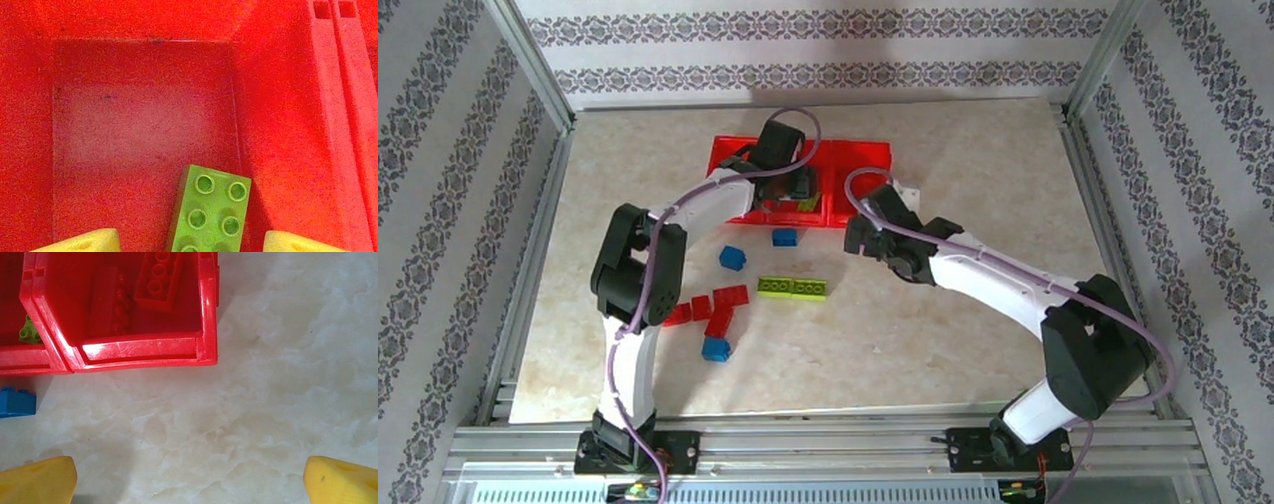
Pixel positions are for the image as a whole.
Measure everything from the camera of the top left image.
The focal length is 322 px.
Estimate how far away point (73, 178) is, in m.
0.158
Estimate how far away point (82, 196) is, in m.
0.157
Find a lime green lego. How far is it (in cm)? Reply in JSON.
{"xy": [205, 239], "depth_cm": 14.5}
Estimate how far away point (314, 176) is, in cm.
11.5
